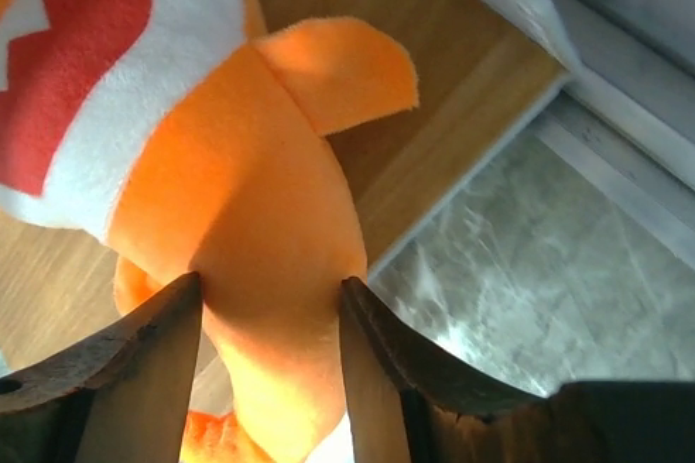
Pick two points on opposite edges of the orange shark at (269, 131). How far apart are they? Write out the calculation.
True size: about 9.4 cm
Edge pixels: (113, 249), (393, 39)
Apparent size = sqrt((393 - 113)^2 + (249 - 39)^2) = 350 px
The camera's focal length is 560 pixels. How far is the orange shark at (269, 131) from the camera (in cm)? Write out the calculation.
Depth = focal length * true size / apparent size = 560 * 9.4 / 350 = 15.0 cm
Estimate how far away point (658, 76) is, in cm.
17.8
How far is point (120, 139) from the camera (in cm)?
14.1
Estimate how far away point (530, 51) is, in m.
0.16
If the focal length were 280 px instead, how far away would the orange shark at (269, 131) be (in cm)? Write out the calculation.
Depth = focal length * true size / apparent size = 280 * 9.4 / 350 = 7.5 cm
